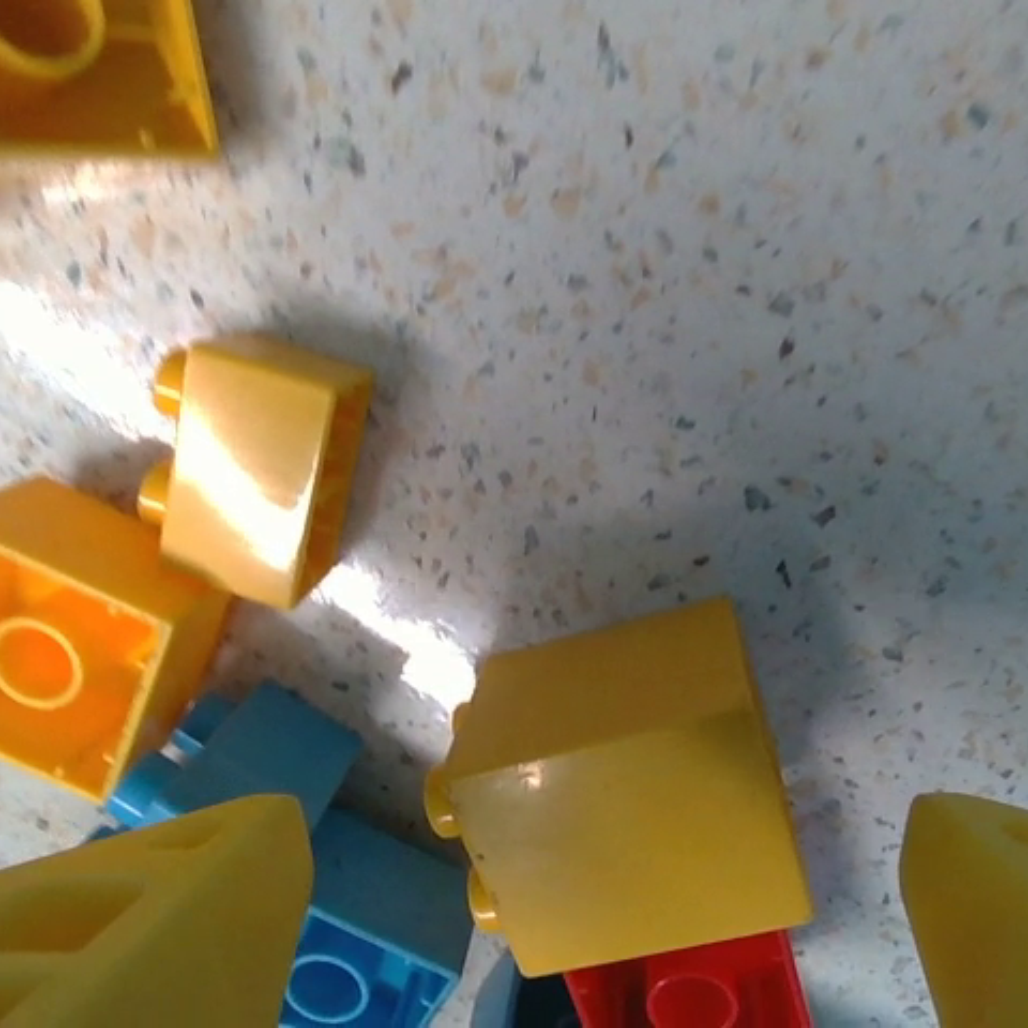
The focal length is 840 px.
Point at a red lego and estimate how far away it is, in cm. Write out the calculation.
Position in the image: (742, 984)
Edges: (566, 979), (799, 979)
Apparent span = 799 - 566 = 233 px
True span ≈ 3.2 cm
Distance from the camera = focal length * true span / apparent span = 840 * 3.2 / 233 = 11.5 cm
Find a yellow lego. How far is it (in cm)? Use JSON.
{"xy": [609, 782], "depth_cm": 10.2}
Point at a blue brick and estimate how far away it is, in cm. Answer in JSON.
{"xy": [270, 744], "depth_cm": 12.3}
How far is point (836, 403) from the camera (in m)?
0.113
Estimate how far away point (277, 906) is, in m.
0.087
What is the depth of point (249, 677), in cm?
13.3
